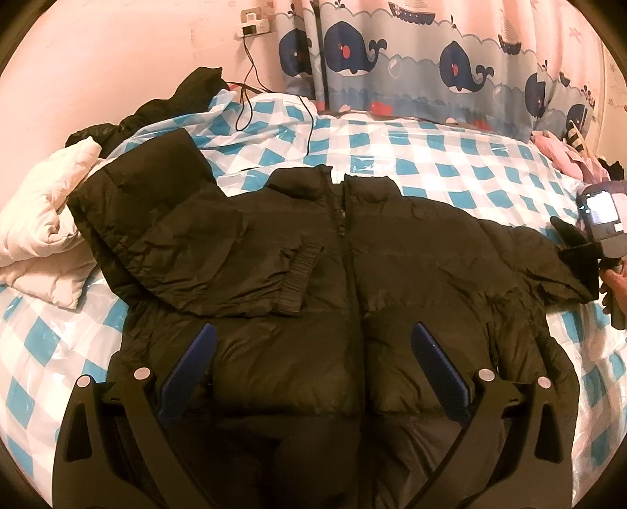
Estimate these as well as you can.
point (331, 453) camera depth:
0.125 metres.
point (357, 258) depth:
0.304 metres.
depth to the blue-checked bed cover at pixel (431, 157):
0.524 metres.
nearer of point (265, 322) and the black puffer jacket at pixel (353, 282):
Point (265, 322).
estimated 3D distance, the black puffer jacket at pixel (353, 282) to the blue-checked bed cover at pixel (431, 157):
0.455 metres.
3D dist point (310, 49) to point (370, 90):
0.274 metres.
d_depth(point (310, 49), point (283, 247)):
0.352 metres.
